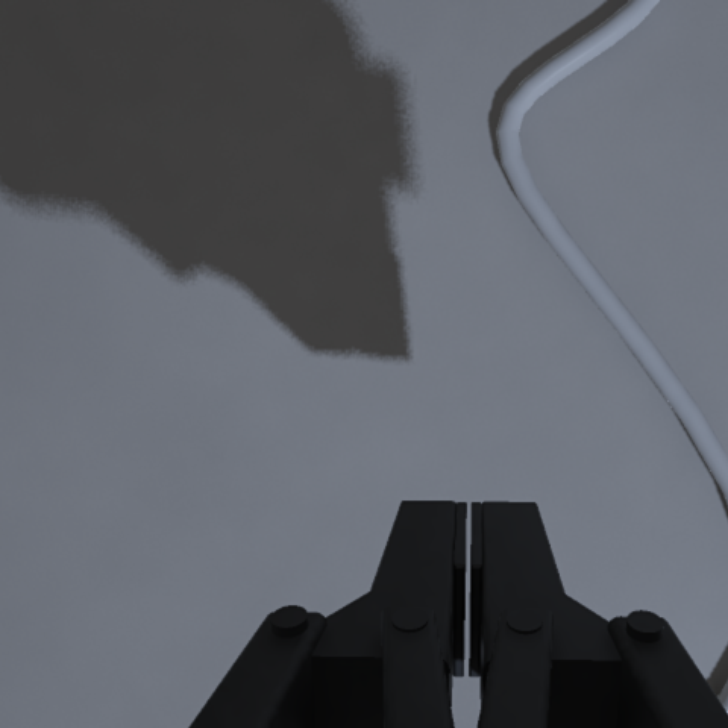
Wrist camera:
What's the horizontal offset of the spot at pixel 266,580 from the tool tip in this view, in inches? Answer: 2.0 left
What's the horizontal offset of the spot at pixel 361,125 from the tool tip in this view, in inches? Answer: 1.0 left
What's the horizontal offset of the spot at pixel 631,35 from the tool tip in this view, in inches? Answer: 1.5 right
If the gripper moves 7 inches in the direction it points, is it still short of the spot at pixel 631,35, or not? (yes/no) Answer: No
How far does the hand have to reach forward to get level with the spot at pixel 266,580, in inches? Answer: 1.9
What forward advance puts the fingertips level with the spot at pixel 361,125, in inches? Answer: 3.0
